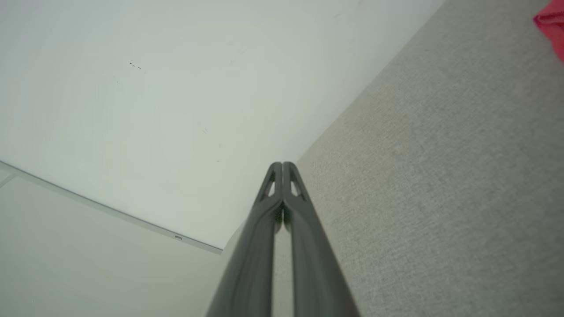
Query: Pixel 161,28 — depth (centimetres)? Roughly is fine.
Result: around 56 cm
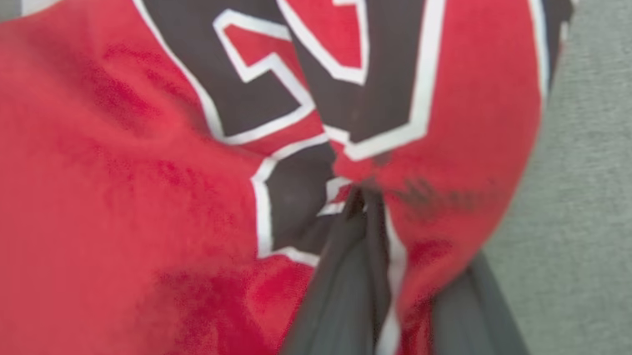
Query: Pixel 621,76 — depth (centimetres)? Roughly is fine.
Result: around 12 cm
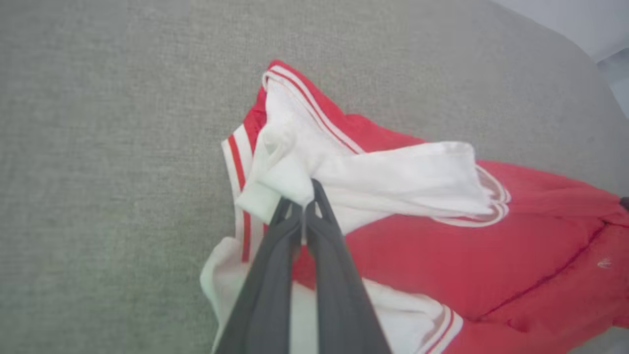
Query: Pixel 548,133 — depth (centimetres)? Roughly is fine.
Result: around 25 cm
